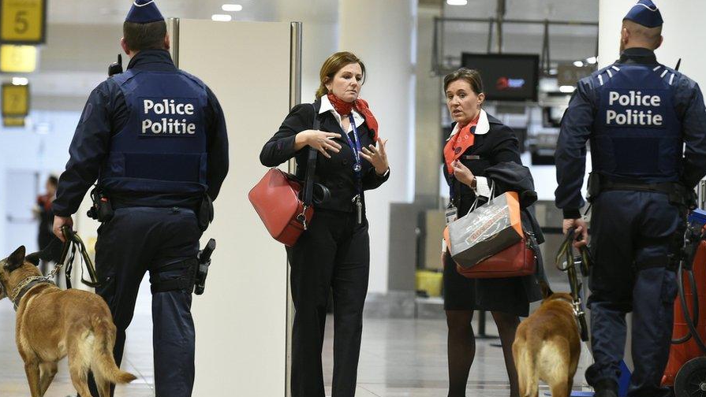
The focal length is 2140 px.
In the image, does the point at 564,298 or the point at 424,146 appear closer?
the point at 564,298

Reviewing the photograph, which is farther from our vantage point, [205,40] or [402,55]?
[402,55]

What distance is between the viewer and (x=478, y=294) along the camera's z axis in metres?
9.79

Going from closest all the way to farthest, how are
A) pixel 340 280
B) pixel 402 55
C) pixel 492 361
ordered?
pixel 340 280 → pixel 492 361 → pixel 402 55

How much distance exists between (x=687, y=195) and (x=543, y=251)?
17.5 m

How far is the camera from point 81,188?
8.35m

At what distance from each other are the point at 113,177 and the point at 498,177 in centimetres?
199

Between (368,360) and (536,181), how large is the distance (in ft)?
134

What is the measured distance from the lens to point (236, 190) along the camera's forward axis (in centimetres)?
1123

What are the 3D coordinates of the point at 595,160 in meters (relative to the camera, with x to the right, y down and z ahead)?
(1.02, -0.16, 9.06)

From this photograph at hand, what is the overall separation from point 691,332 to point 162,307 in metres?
3.62

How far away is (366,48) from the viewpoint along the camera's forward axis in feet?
86.0

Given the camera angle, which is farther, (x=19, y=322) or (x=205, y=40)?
(x=205, y=40)

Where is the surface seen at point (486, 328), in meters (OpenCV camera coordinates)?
(1.51, 1.47, 24.33)

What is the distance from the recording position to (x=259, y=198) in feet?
30.6

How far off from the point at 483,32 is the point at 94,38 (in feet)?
23.9

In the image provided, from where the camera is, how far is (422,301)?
27.1 meters

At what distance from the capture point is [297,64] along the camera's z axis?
11198mm

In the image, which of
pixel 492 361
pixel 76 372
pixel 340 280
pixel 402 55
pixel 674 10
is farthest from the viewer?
pixel 402 55

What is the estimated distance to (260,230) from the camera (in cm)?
1130

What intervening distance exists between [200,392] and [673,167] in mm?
3330

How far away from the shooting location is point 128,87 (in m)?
8.46

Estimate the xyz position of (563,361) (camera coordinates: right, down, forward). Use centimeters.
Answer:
(80, 62, 816)
